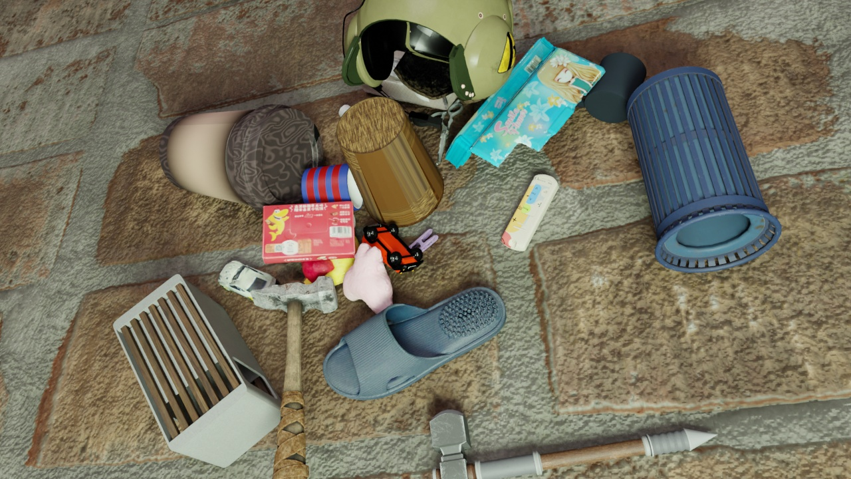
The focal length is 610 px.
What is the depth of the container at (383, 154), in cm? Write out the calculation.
Endpoints: (366, 98), (418, 222)
Real size ≈ 19.9 cm
Size in the image = √((418 − 366)² + (222 − 98)²) = 134 px
Depth = focal length × real size / size in the image = 610 × 19.9 / 134 = 90.6 cm
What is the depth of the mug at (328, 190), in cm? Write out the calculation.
Endpoints: (301, 192), (360, 193)
Real size ≈ 9.3 cm
Size in the image = √((360 − 301)² + (193 − 192)²) = 59 px
Depth = focal length × real size / size in the image = 610 × 9.3 / 59 = 96.2 cm
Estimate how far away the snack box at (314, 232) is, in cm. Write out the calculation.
Endpoints: (262, 235), (354, 230)
Real size ≈ 13.6 cm
Size in the image = √((354 − 262)² + (235 − 230)²) = 92 px
Depth = focal length × real size / size in the image = 610 × 13.6 / 92 = 90.2 cm
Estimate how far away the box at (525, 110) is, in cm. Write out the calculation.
Endpoints: (560, 48), (458, 167)
Real size ≈ 23.7 cm
Size in the image = √((560 − 458)² + (167 − 48)²) = 157 px
Depth = focal length × real size / size in the image = 610 × 23.7 / 157 = 92.1 cm
